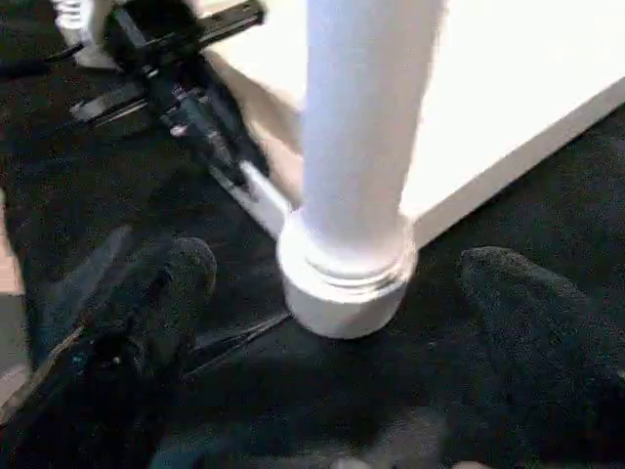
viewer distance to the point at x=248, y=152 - 0.203 m
